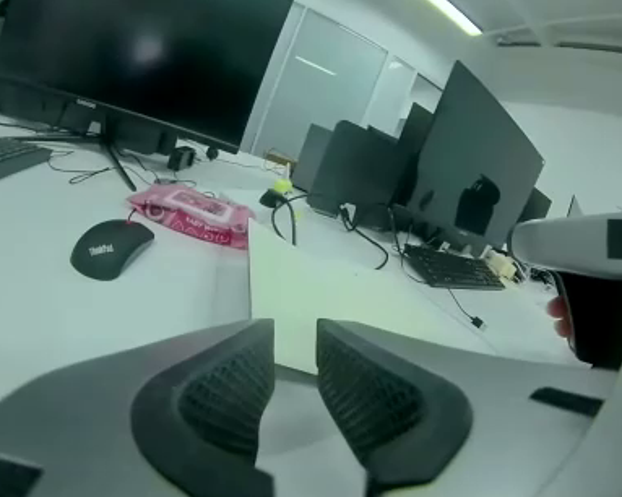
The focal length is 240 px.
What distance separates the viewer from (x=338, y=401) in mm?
105

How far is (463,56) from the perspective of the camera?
2.93 m

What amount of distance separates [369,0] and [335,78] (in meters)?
1.25

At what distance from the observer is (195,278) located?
257 millimetres

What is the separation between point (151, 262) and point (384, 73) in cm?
372.2

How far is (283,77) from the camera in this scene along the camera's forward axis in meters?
2.51

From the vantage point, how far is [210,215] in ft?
1.09

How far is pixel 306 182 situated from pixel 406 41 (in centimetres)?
353.7

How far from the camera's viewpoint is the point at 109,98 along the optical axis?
0.31 m

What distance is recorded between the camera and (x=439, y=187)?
0.56 metres

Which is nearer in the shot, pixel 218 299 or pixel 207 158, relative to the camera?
pixel 218 299

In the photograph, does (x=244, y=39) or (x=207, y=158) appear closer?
(x=244, y=39)

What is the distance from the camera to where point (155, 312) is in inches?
7.75

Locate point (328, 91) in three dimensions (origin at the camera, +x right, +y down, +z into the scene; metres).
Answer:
(0.251, -1.994, 2.743)

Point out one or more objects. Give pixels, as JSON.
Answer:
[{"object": "notebook", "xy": [317, 285]}]

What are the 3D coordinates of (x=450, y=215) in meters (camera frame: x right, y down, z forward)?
(0.382, -0.080, 0.625)

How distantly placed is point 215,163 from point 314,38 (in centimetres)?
284.3

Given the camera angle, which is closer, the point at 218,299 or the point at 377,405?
the point at 377,405
